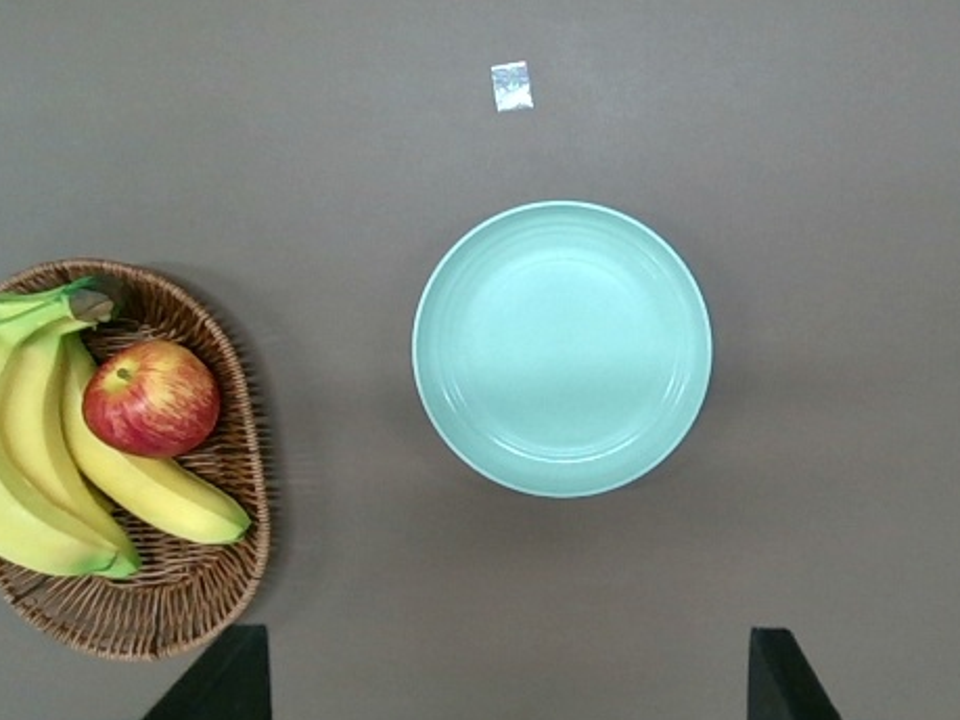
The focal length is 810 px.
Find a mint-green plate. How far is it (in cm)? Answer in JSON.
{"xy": [563, 319], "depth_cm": 54.9}
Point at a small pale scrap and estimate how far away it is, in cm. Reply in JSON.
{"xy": [511, 88], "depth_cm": 53.3}
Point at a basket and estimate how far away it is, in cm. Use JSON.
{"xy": [191, 589], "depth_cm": 56.9}
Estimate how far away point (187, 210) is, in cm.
54.9
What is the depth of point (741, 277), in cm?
54.8
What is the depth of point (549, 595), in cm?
58.5
